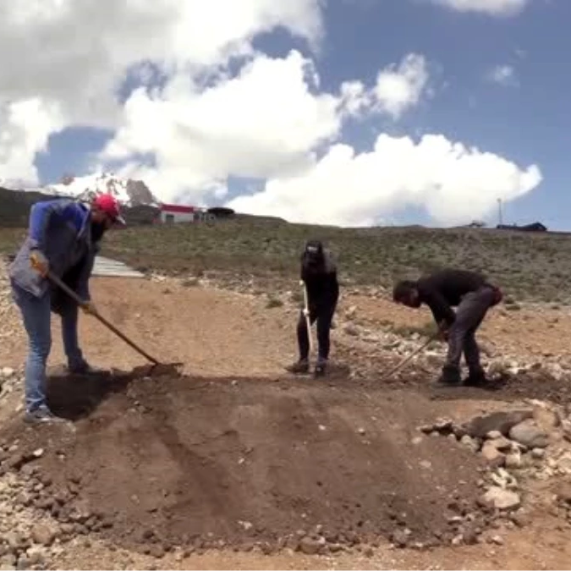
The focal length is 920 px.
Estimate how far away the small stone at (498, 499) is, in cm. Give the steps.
Edge pixels: (483, 494), (520, 504)
Real size ~ 33.0 cm
Size in the image = sqrt((520 - 483)**2 + (504 - 494)**2) = 38 px
Depth = focal length * real size / size in the image = 920 * 33.0 / 38 = 798.9 cm
